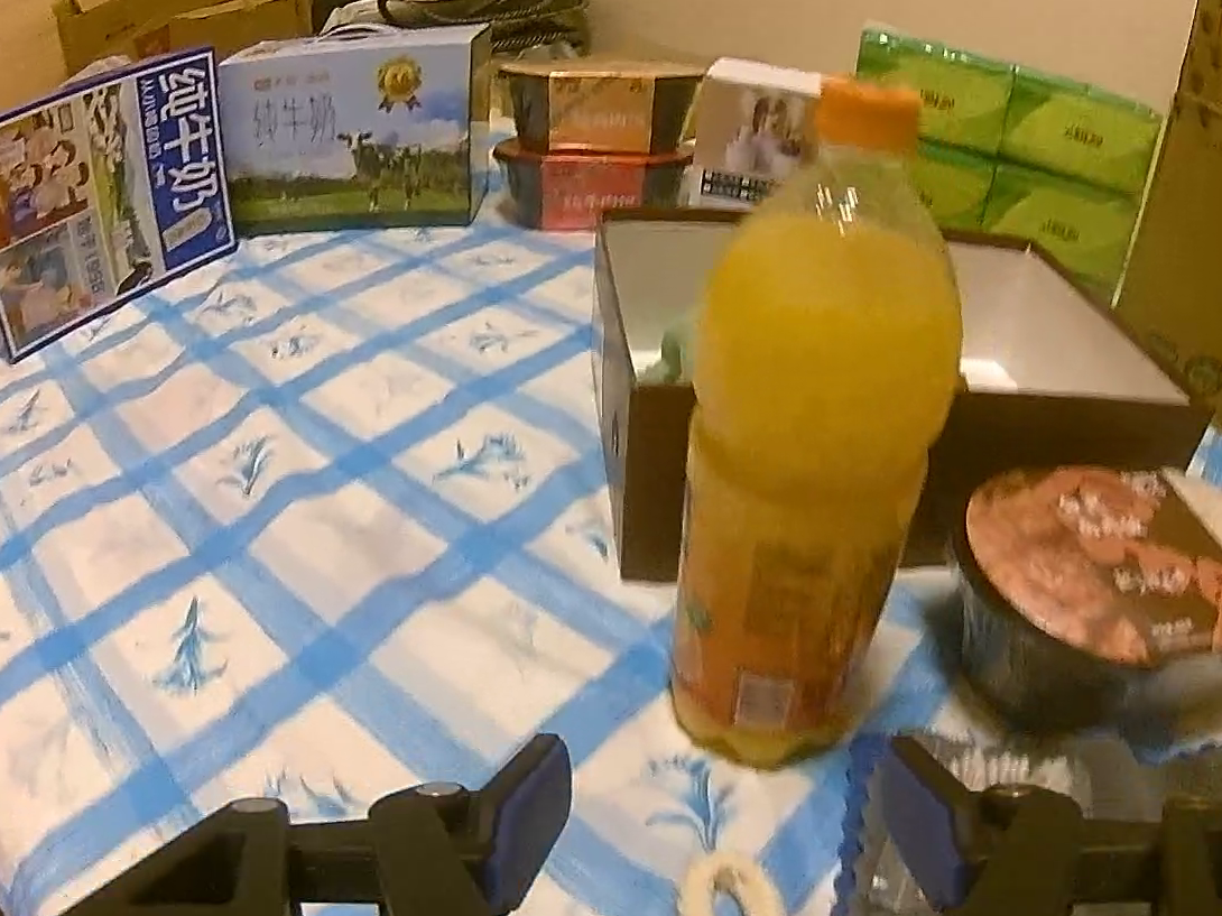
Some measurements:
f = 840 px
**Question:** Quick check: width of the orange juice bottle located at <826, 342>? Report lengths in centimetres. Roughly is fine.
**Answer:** 8 centimetres.

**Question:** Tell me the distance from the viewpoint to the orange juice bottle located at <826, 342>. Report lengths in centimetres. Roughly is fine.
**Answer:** 24 centimetres.

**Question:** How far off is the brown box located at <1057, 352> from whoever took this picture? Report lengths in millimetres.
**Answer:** 587 millimetres.

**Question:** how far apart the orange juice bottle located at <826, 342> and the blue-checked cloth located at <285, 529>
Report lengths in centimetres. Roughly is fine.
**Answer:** 34 centimetres.

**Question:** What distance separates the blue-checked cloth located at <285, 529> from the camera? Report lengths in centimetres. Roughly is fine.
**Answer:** 43 centimetres.

